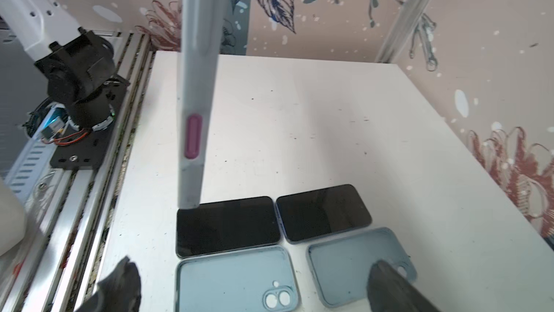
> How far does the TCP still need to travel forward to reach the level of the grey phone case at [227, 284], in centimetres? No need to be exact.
14 cm in the pointing direction.
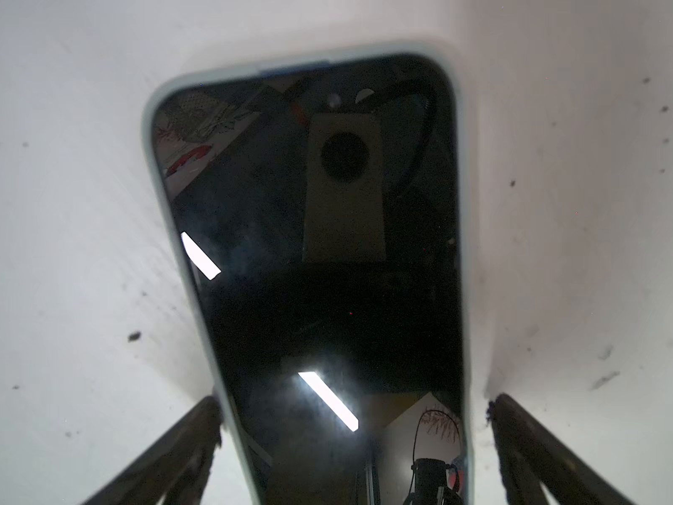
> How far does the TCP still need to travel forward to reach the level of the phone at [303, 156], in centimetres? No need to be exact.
2 cm in the pointing direction.
